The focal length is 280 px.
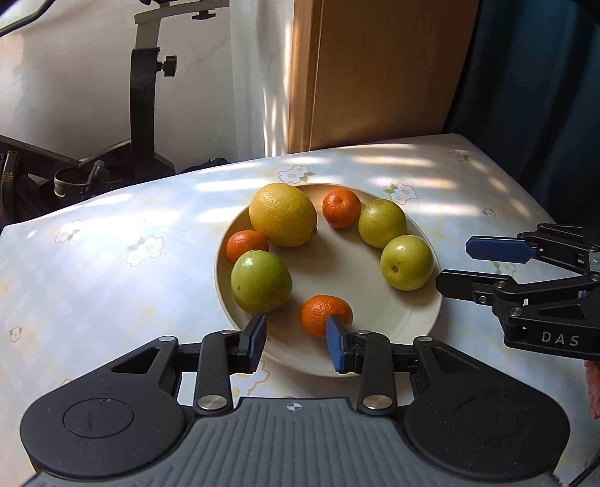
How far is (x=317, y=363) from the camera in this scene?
7.55 inches

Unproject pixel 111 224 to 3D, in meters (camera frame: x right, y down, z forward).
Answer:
(-0.219, -0.035, 0.282)

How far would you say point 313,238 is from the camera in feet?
0.893

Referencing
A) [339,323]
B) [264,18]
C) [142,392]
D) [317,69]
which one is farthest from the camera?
[264,18]

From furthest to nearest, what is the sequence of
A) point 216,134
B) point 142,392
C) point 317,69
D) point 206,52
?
point 216,134
point 206,52
point 317,69
point 142,392

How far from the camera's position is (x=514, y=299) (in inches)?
4.41

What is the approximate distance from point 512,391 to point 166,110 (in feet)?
3.346

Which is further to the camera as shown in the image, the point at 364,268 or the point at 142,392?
the point at 364,268

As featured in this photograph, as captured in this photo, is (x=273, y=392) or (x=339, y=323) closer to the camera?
(x=339, y=323)

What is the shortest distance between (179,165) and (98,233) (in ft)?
2.560

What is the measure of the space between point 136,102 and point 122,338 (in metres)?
0.547

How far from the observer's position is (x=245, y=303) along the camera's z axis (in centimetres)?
19.9

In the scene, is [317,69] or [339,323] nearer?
[339,323]

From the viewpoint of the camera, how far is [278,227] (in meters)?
0.232

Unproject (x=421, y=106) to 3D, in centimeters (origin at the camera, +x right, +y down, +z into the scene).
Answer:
(22.9, -26.7, 42.1)

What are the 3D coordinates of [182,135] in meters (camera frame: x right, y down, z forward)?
(-0.402, -0.421, 0.877)

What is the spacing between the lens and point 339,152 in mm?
386

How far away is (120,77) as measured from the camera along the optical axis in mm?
613

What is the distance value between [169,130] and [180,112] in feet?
0.241

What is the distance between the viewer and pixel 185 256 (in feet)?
0.847

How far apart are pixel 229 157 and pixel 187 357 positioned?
3.423ft

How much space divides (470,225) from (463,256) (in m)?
0.059

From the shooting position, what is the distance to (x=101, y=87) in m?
0.604
